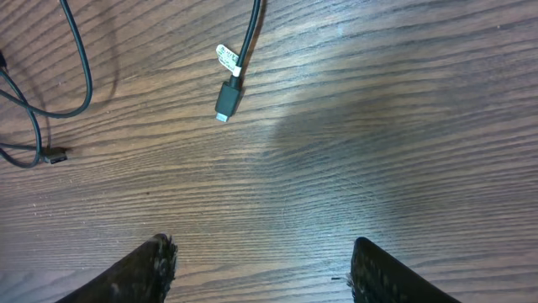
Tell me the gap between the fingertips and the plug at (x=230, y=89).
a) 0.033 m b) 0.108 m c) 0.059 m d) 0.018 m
b
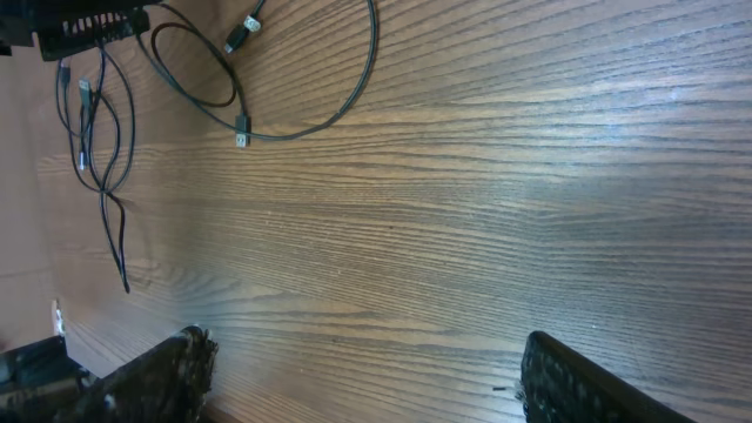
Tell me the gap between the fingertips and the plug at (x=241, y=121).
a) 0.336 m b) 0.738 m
a
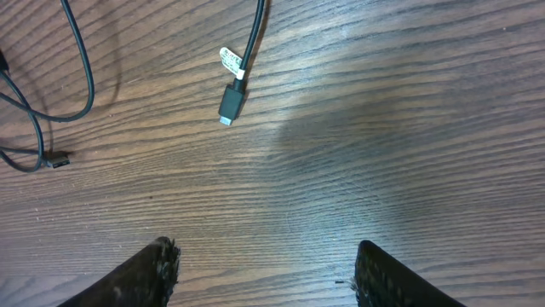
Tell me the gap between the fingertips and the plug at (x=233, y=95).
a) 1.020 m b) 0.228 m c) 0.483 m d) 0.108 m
d
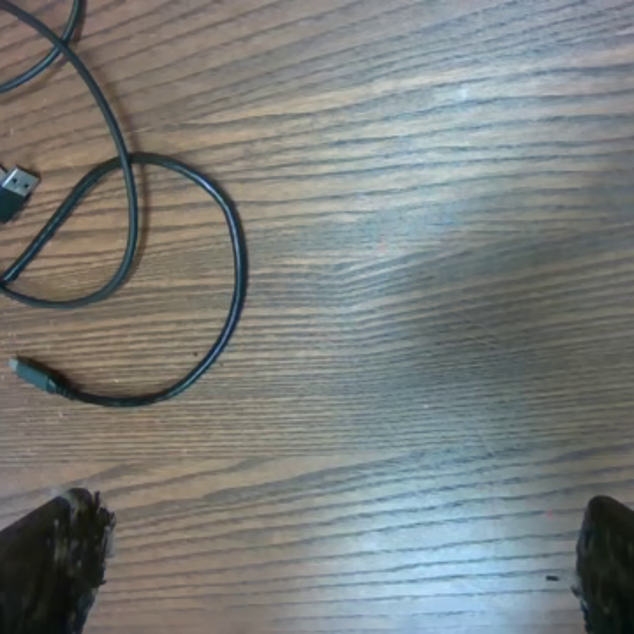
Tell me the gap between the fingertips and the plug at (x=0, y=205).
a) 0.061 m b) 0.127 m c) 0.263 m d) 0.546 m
c
